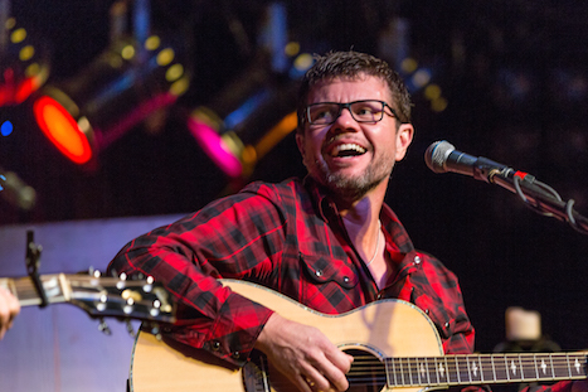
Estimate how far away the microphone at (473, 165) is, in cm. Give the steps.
Opposite edges: (432, 143), (523, 179)
Physical size parallel to the image plane ~ 16.0 cm
Size in the image = sqrt((523 - 432)**2 + (179 - 143)**2) = 98 px
Focal length ~ 3040 px
Depth = focal length * physical size / size in the image = 3040 * 16.0 / 98 = 496.3 cm
